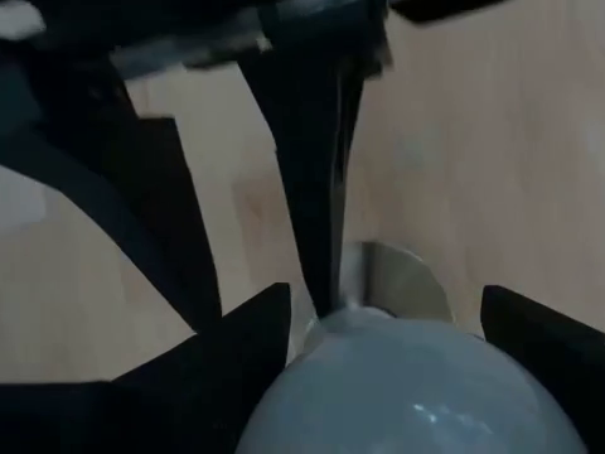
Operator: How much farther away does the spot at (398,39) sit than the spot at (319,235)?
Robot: 14.2 cm
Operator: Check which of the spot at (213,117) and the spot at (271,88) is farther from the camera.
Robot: The spot at (213,117)
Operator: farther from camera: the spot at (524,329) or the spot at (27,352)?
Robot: The spot at (27,352)
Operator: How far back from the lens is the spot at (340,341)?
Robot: 6.8 cm
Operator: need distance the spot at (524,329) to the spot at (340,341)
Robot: 4.1 cm
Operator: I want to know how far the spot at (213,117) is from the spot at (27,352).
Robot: 19.9 cm
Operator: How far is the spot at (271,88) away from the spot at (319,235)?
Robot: 4.0 cm
